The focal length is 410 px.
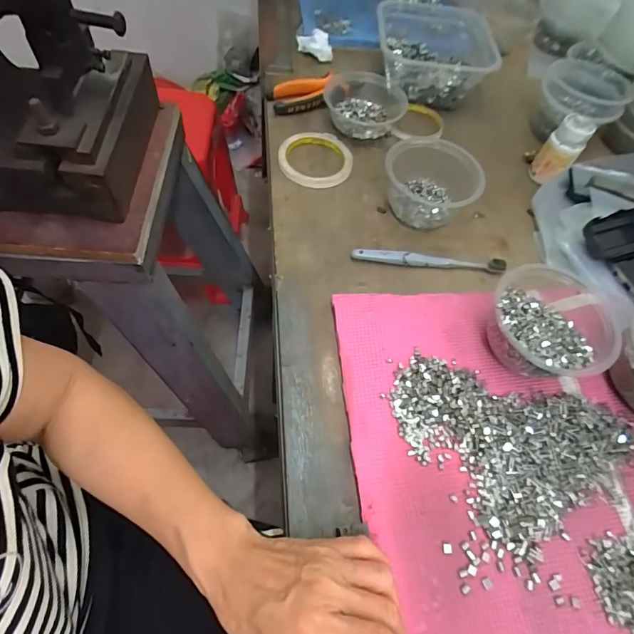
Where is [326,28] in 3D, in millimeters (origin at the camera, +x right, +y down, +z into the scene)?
(16, -482, 682)

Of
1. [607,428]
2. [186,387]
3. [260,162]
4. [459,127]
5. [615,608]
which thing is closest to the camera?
[615,608]

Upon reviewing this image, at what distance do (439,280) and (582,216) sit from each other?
0.731 ft

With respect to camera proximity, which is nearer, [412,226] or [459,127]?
[412,226]

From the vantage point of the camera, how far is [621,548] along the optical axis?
336 millimetres

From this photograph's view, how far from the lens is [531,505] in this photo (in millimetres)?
344

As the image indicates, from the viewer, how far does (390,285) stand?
1.535ft

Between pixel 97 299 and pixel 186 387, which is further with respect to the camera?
pixel 186 387

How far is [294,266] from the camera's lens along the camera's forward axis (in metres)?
0.471

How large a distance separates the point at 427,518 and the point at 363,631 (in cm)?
11.4

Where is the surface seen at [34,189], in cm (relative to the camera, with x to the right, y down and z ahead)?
(-32.5, -14.6, 47.0)

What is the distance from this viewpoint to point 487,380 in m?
0.405

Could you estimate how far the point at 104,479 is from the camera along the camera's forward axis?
0.316 metres

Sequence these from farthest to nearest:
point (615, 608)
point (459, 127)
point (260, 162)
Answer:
point (260, 162) > point (459, 127) > point (615, 608)

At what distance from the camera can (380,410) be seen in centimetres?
37.9

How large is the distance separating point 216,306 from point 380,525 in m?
0.969

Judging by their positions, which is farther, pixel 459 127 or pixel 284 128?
pixel 459 127

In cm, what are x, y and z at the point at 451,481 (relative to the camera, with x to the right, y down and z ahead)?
(11.7, 14.2, 35.3)

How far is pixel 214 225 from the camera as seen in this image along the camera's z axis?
0.802 metres

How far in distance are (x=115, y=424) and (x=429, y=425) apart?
0.873ft

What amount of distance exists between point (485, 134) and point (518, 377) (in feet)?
1.330

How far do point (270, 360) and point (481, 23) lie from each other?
86.1 centimetres

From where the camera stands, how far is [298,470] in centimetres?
35.6
